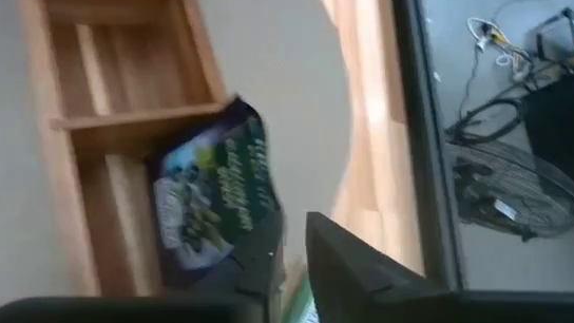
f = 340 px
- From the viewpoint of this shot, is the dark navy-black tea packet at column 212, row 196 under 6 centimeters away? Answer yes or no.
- no
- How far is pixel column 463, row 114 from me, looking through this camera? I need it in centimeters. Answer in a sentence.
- The z-distance from the camera to pixel column 463, row 114 is 180.9 centimeters.
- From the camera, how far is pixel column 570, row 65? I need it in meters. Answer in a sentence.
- Pixel column 570, row 65 appears at a camera distance of 2.136 meters.
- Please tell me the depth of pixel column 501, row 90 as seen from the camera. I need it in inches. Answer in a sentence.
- Pixel column 501, row 90 lies at roughly 80.6 inches from the camera.
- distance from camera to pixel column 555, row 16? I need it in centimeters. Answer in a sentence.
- The camera is separated from pixel column 555, row 16 by 263.0 centimeters.
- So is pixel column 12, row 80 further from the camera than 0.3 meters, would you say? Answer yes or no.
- no
